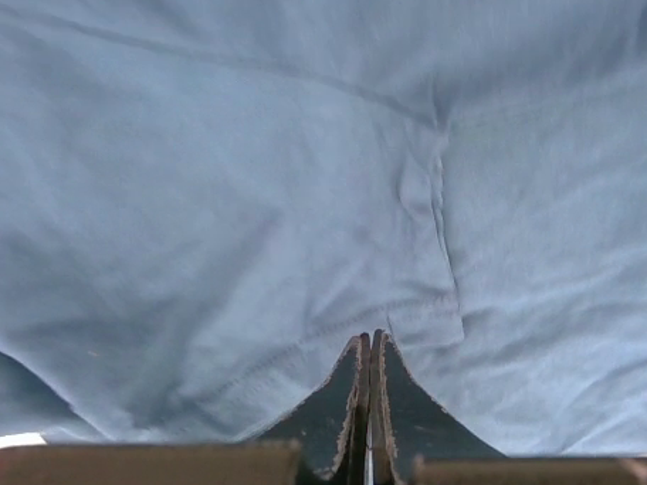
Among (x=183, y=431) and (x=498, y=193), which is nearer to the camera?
(x=498, y=193)

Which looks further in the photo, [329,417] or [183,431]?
[183,431]

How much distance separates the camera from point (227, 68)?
0.184 meters

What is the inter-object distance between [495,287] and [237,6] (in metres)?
0.133

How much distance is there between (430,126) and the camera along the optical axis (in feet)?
0.611

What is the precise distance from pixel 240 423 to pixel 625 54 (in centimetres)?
20.7

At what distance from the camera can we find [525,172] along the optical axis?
0.190 metres

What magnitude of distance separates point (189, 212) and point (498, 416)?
6.29 inches

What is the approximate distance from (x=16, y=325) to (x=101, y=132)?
3.53 inches

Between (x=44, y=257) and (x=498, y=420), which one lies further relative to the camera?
(x=498, y=420)

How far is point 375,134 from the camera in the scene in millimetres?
189

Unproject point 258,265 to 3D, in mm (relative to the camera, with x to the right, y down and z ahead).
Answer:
(-24, 9, 216)

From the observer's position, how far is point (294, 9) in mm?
174

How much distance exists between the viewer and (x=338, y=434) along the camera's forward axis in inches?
3.21

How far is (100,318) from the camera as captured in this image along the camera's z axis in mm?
232

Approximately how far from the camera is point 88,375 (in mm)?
226

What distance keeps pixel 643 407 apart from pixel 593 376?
0.033 meters

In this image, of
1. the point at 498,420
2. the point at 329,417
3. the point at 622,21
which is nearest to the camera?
the point at 329,417

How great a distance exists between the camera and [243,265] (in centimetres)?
21.7

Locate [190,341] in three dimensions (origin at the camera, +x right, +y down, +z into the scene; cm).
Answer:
(-5.5, 4.1, 23.5)

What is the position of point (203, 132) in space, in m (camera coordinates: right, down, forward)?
(-0.040, -0.037, 0.194)

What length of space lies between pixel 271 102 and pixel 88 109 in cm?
6.1

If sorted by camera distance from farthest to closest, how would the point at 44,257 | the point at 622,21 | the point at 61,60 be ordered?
the point at 44,257, the point at 61,60, the point at 622,21
